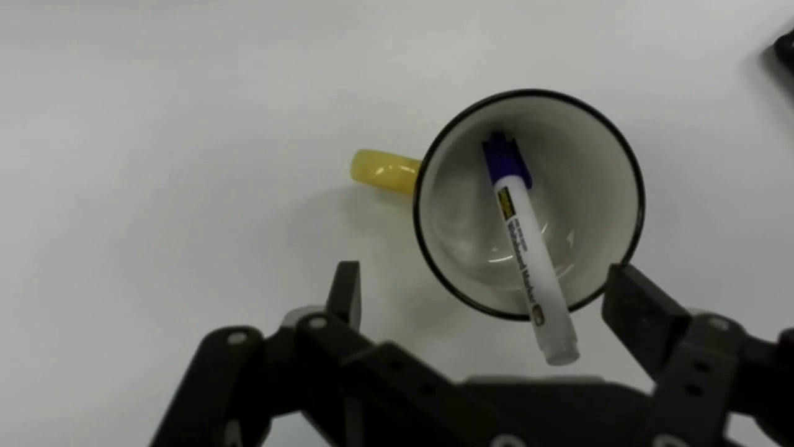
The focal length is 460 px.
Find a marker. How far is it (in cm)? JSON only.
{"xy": [526, 241], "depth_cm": 19.7}
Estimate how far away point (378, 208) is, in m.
0.27
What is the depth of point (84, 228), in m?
0.27
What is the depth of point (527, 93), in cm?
18.1
